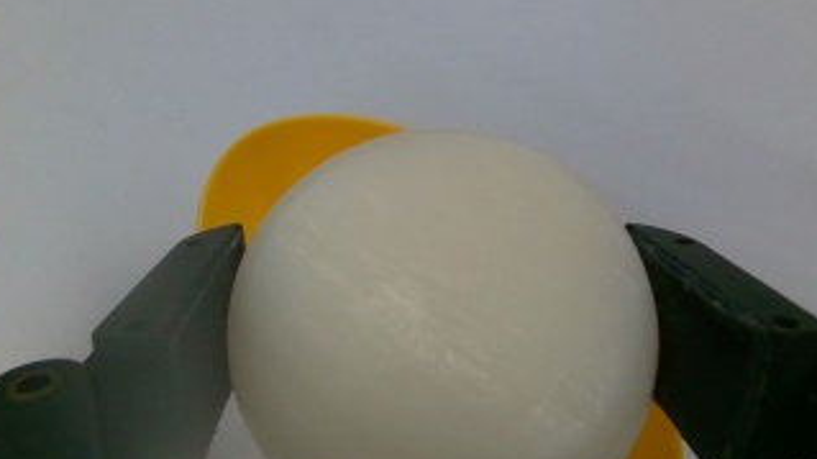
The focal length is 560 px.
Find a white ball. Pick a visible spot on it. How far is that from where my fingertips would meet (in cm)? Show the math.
Where the fingertips would meet: pixel (427, 257), depth ≈ 11.2 cm
White ball: pixel (441, 311), depth ≈ 7.2 cm
Ahead = object depth − fingertip depth = 7.2 − 11.2 = -4.0 cm
Right of the fingertips ≈ -0.1 cm
Down from the fingertips ≈ 0.5 cm
Straight-line distance = √(ahead² + right² + down²) = √((-4.0)² + (-0.1)² + 0.5²) = 4.0 cm
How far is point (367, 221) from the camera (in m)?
0.08
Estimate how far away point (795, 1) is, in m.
0.23
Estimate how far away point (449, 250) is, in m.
0.08
